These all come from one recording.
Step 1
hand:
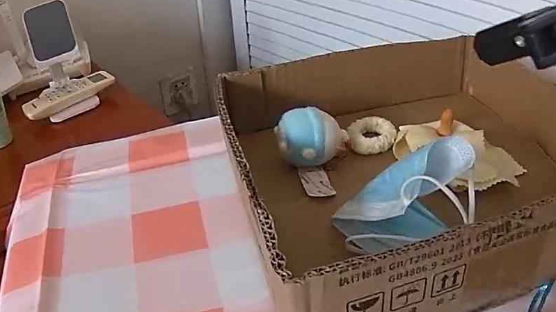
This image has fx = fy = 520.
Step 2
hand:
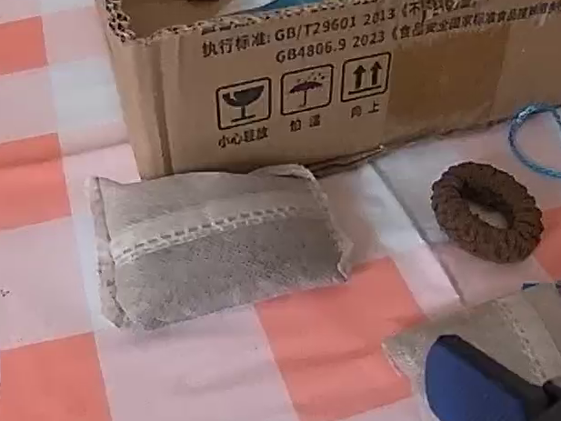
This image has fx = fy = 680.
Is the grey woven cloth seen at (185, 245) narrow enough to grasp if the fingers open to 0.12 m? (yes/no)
Yes
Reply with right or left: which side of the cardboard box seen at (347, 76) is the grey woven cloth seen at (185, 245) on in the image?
left
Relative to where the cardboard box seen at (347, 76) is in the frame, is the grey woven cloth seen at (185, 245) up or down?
down
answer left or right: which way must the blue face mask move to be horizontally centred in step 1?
left
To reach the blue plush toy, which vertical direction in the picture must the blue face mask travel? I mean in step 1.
up
